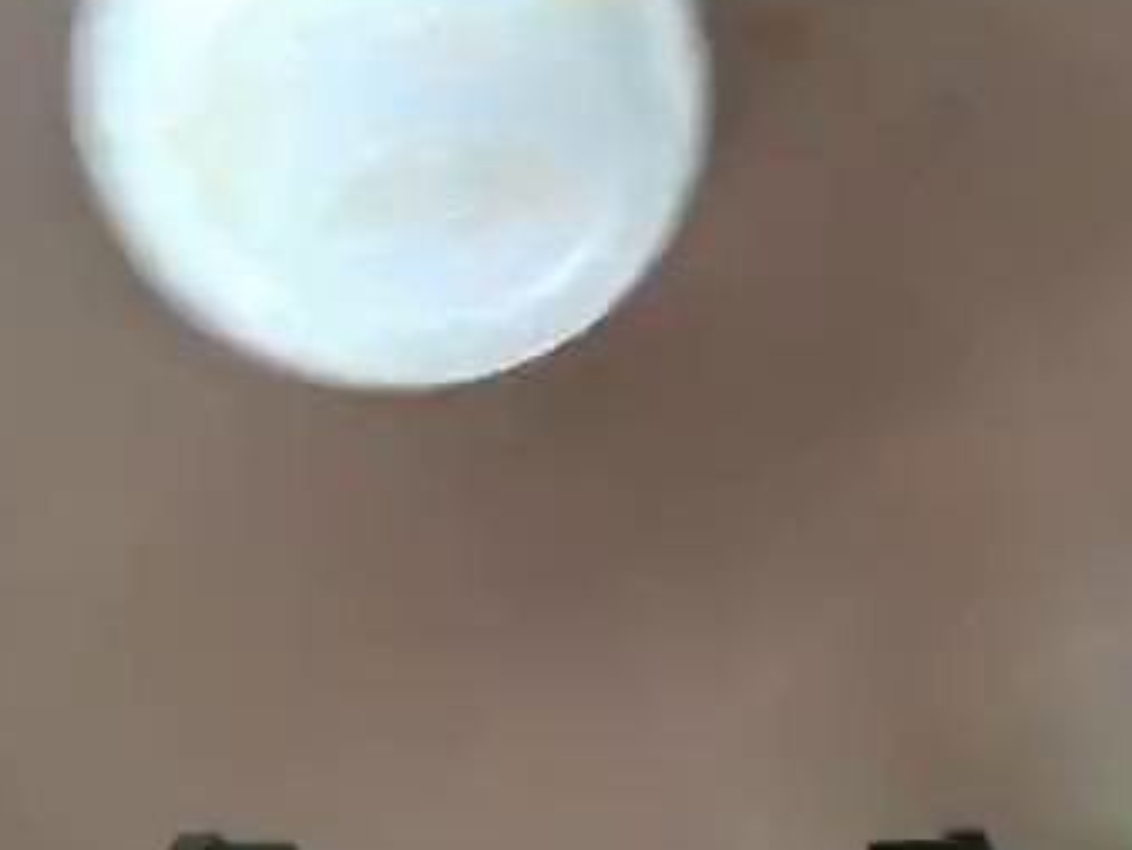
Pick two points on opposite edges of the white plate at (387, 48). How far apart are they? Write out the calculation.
True span ≈ 18.9 cm
Edge pixels: (72, 85), (707, 85)
Apparent span = 707 - 72 = 635 px
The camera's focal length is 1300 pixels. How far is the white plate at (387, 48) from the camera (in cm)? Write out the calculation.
Depth = focal length × true span / apparent span = 1300 × 18.9 / 635 = 38.7 cm
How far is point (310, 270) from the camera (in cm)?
42.8
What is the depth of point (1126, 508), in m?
0.542
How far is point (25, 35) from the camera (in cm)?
38.7
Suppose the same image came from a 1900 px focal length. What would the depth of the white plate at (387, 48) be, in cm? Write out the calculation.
Depth = focal length × true span / apparent span = 1900 × 18.9 / 635 = 56.6 cm
